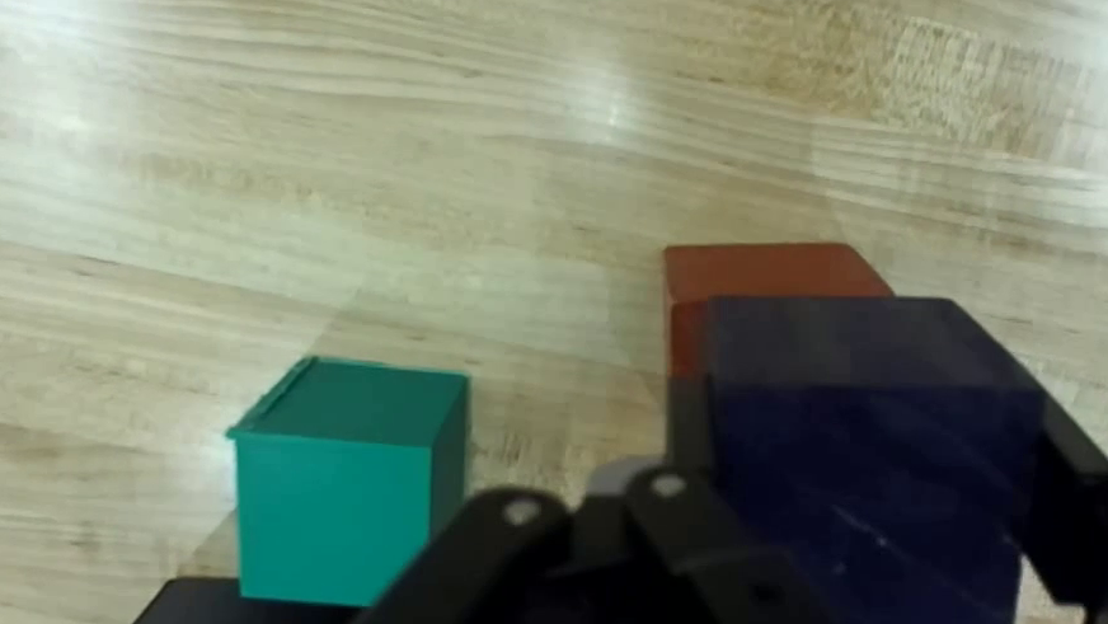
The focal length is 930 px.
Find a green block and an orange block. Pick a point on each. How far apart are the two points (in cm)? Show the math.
Green block: at (333, 511), depth ~ 21.4 cm
Orange block: at (765, 271), depth ~ 22.4 cm
Gap in the image plane ~ 11.5 cm
Depth gap = 22.4 - 21.4 = 1.0 cm
Distance = sqrt(gap in the image plane**2 + depth gap**2) = sqrt(11.5**2 + 1.0**2) = 11.5 cm
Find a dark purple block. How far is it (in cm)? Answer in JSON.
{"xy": [878, 486], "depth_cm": 14.1}
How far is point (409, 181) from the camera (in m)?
0.24
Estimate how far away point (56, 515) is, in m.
0.26
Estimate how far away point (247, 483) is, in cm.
21.2
